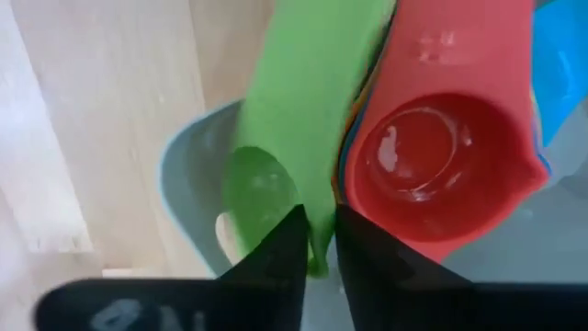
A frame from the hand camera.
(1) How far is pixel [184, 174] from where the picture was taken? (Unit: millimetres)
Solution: 102
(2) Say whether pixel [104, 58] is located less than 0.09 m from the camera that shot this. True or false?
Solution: false
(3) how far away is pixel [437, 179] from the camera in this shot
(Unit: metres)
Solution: 0.121
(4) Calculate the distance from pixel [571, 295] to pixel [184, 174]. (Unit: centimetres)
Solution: 9.8
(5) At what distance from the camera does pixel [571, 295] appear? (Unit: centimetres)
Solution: 3.4
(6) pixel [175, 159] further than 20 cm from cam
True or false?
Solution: false
